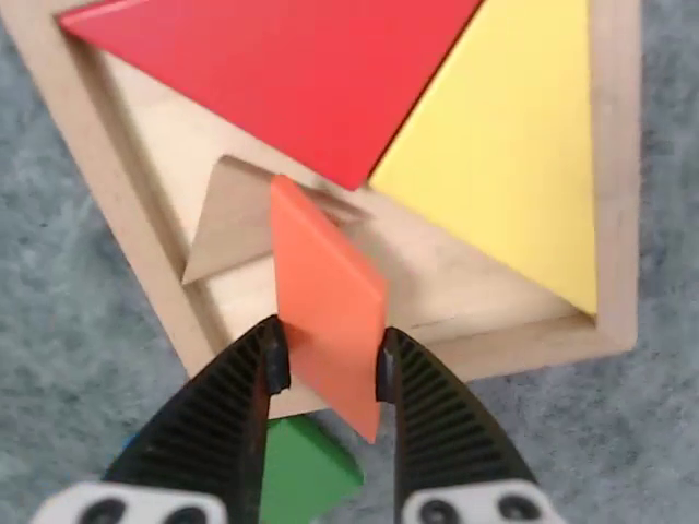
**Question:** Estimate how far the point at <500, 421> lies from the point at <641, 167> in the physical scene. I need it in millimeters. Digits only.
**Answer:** 89

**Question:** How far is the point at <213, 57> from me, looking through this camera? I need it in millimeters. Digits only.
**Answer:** 101

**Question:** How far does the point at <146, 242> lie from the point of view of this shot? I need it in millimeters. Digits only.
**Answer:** 123

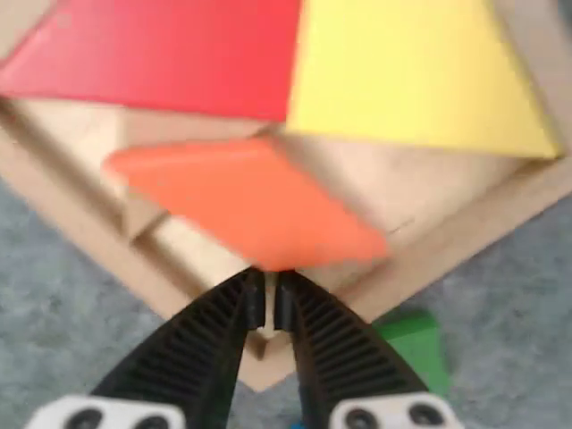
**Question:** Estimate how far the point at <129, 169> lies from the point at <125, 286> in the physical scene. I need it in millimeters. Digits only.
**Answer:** 43

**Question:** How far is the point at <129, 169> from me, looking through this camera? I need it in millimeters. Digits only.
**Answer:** 95

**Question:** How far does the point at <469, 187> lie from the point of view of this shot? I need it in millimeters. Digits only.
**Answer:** 115

